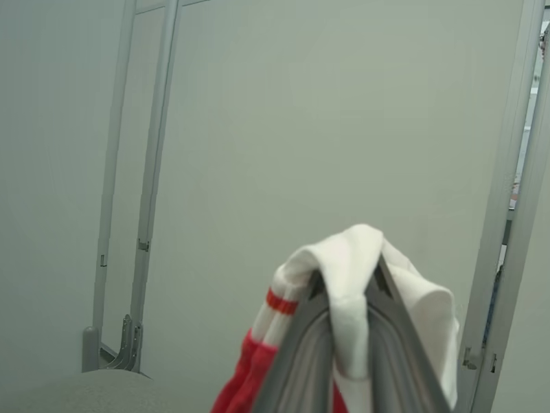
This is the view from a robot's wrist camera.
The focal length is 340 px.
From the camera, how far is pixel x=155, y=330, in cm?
101.7 centimeters
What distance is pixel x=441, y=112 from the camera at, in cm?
58.0 centimeters
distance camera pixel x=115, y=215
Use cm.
112.0 centimeters
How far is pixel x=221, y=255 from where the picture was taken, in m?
0.883 meters
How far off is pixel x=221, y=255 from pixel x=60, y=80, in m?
0.578 meters
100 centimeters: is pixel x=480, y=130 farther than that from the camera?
No
